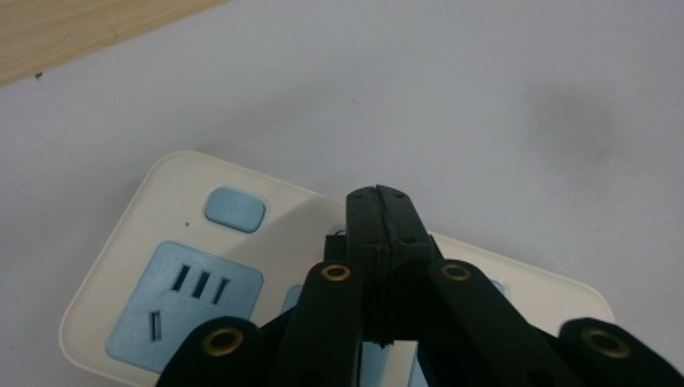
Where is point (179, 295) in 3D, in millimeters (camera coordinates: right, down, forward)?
(-48, 30, 102)

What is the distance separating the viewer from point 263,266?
109 millimetres

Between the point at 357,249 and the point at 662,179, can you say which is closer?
the point at 357,249

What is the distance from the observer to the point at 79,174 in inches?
5.56

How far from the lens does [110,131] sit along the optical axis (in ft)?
0.491

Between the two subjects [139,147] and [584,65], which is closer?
[139,147]

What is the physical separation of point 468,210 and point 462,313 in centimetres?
10.7

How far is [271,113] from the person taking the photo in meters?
0.164

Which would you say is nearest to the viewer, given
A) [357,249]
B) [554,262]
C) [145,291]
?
[357,249]

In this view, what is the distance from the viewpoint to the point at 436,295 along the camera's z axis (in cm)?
6.8

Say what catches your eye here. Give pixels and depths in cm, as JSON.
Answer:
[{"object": "table", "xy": [486, 97], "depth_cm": 18.5}, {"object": "cream-and-blue power strip", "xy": [163, 242], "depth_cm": 10.7}, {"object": "blue socket panel", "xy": [183, 312], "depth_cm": 10.1}, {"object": "blue rocker button", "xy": [234, 212], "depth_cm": 11.3}]

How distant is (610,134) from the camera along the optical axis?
0.617ft

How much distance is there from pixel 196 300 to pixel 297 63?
0.123 m

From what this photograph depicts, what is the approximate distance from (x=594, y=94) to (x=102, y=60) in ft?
0.843

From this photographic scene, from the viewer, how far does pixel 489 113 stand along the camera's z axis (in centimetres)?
18.2

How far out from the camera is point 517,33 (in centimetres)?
20.6

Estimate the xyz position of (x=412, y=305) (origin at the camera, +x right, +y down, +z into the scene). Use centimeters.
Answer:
(1.6, 2.5, 7.9)

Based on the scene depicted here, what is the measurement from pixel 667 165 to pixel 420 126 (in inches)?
5.40
